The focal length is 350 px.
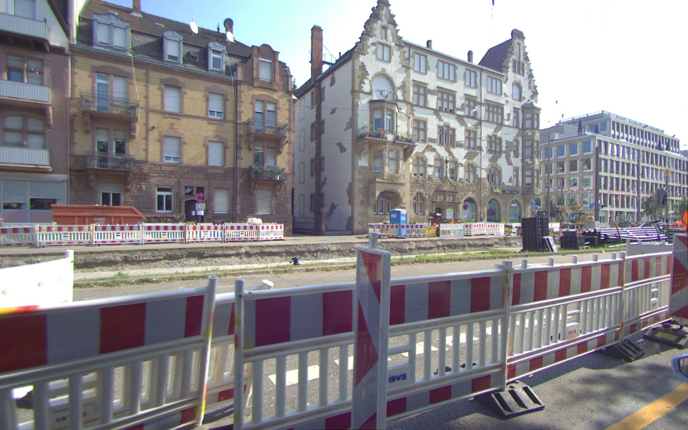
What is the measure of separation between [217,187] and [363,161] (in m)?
13.2

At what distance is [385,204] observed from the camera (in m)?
34.4

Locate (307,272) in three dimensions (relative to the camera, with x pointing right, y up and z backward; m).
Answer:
(-0.91, -1.24, -8.26)

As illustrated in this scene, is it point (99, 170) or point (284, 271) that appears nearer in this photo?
point (284, 271)

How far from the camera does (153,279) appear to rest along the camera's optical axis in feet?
23.4

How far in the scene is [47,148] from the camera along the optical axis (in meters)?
21.0

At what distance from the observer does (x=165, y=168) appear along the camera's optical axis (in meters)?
24.6

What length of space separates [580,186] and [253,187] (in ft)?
259

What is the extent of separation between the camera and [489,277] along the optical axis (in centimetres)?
814

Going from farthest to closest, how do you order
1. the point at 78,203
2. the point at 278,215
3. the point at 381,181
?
the point at 381,181
the point at 278,215
the point at 78,203

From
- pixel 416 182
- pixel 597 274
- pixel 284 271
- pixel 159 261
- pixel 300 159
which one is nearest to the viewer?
pixel 597 274

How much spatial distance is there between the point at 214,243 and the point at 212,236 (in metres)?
3.26

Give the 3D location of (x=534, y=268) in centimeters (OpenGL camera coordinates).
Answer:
(168, -44, -315)

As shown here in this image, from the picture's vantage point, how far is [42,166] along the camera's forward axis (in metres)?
20.5

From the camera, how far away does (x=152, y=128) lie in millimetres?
24144

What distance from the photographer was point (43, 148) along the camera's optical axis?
67.8 ft

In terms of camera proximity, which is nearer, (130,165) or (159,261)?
(159,261)

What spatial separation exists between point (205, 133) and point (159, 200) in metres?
7.52

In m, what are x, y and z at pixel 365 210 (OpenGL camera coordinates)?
(1.73, 0.64, -32.86)

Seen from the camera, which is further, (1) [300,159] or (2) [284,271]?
(1) [300,159]

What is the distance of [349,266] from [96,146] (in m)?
22.1

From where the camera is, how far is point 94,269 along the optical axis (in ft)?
41.5

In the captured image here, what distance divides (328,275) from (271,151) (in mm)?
22071
